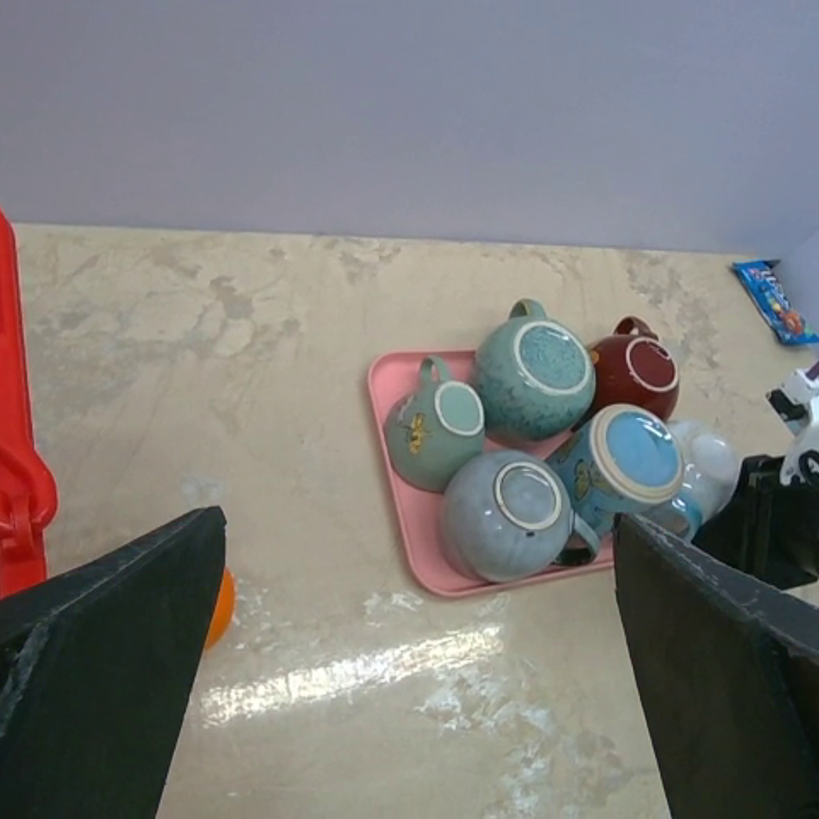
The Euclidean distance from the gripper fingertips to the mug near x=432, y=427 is 14.6 inches.
